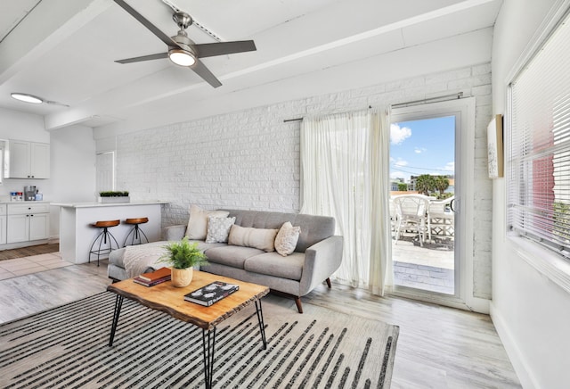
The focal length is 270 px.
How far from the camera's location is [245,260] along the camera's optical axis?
289 centimetres

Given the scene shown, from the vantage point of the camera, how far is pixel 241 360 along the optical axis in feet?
5.93

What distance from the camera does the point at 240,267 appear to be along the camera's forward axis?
2.92m

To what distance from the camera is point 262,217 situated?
141 inches

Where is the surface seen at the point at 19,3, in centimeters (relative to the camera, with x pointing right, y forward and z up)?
(-243, 243, 175)

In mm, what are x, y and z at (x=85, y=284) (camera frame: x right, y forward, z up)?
(-2448, 3264, -1101)

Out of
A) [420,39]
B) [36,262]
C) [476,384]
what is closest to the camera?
[476,384]

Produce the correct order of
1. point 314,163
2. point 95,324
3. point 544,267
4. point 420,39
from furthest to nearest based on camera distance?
point 314,163 > point 420,39 > point 95,324 > point 544,267

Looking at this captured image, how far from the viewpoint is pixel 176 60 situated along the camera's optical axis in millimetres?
2379

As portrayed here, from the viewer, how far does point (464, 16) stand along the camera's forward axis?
2.35 meters

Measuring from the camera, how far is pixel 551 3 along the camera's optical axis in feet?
4.33

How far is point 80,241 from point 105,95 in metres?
2.42

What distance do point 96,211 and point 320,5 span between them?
431 cm

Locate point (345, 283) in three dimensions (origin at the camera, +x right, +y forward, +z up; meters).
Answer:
(0.73, 3.22, -1.08)

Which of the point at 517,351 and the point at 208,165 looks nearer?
the point at 517,351

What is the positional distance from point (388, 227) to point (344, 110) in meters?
1.49

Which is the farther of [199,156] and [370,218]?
[199,156]

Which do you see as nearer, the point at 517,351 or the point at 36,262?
the point at 517,351

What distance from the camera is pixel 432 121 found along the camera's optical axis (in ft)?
9.27

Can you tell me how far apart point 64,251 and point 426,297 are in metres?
5.26

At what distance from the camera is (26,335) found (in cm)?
212

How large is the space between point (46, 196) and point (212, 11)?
6162 millimetres

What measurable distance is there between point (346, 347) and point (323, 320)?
415 millimetres
